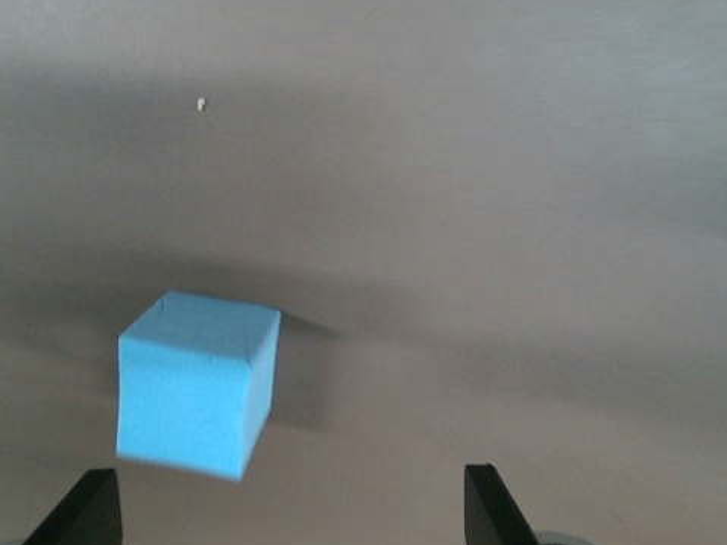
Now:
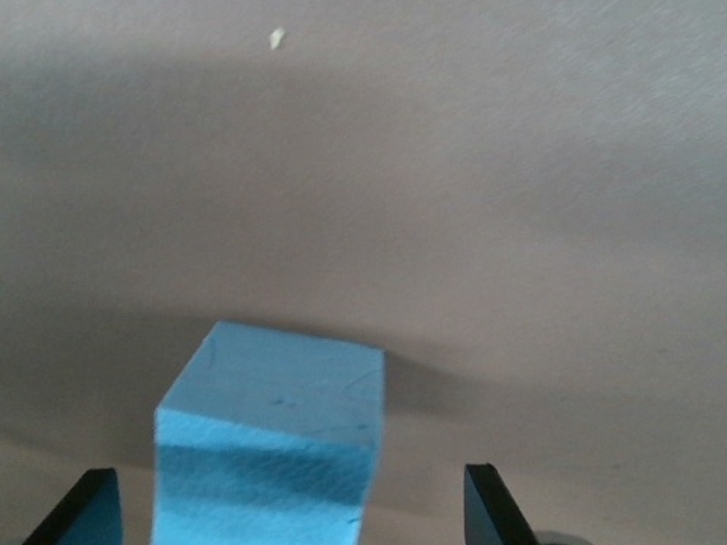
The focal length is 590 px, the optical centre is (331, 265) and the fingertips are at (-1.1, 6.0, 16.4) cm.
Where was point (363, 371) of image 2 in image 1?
[258, 322]
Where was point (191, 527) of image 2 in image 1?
[142, 412]
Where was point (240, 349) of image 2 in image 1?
[180, 308]
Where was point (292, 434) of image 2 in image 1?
[200, 353]
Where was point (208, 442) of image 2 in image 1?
[150, 357]
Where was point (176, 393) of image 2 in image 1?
[133, 330]
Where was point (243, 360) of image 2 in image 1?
[181, 314]
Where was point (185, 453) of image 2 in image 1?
[137, 363]
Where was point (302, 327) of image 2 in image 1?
[229, 294]
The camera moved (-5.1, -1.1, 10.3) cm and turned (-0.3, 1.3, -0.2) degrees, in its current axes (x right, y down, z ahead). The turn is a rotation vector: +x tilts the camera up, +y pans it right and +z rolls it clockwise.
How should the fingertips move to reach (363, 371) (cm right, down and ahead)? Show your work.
Same point in image 1: (258, 322)
Lens distortion: small
Without the rotation = (258, 322) rotated by (0.3, -1.3, 0.2) degrees = (244, 319)
Shift in x = 244 - 363 = -119 px
Pixels from centre = 244 - 331 = -87 px
Depth = (focal length * move right - pixels from centre * move ahead) / shift = (590 * (-5.1) - (-87) * 10.3) / (-119) = (-3009 - (-896.1)) / (-119) = -2112.9 / (-119) = 17.8 cm
Right of the camera = (x - centre x) * depth / focal length = (363 - 331) * 17.8 / 590 = 1.0 cm
Down from the camera = (y - centre y) * depth / focal length = (371 - 265) * 17.8 / 590 = 3.2 cm
Offset = (right, down, depth) - fingertips = (1.0, 3.2, 17.8) - (-1.1, 6.0, 16.4) = (2.1, -2.8, 1.4) cm
Between the fingers? no
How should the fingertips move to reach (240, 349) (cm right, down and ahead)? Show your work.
Same point in image 1: (180, 308)
Lens distortion: small
Without the rotation = (180, 308) rotated by (0.3, -1.3, 0.2) degrees = (166, 305)
Shift in x = 166 - 240 = -74 px
Pixels from centre = 166 - 331 = -165 px
Depth = (focal length * move right - pixels from centre * move ahead) / shift = (590 * (-5.1) - (-165) * 10.3) / (-74) = (-3009 - (-1699.5)) / (-74) = -1309.5 / (-74) = 17.7 cm
Right of the camera = (x - centre x) * depth / focal length = (240 - 331) * 17.7 / 590 = -2.7 cm
Down from the camera = (y - centre y) * depth / focal length = (349 - 265) * 17.7 / 590 = 2.5 cm
Offset = (right, down, depth) - fingertips = (-2.7, 2.5, 17.7) - (-1.1, 6.0, 16.4) = (-1.6, -3.5, 1.3) cm
Between the fingers? no
